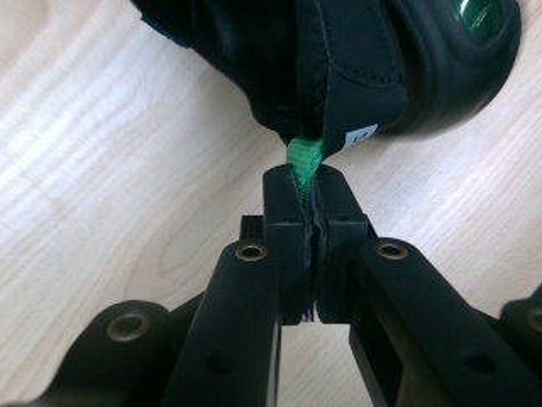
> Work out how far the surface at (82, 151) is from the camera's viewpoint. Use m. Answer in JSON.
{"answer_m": 0.164}
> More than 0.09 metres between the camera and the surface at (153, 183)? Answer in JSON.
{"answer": true}
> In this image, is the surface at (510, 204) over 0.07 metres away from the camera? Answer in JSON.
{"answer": true}
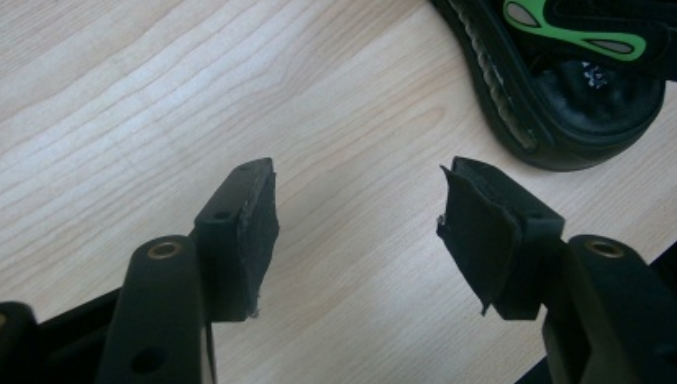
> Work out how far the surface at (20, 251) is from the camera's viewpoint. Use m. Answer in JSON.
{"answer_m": 0.159}
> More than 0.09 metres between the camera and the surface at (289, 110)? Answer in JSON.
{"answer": true}
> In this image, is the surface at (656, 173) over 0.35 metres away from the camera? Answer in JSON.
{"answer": false}
